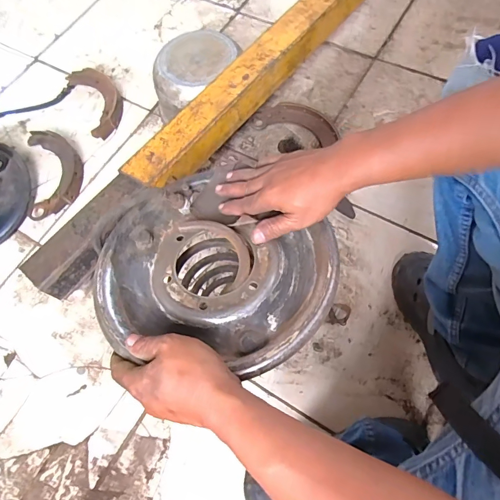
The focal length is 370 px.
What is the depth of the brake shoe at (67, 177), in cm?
84.7
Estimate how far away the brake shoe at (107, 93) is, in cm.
92.5
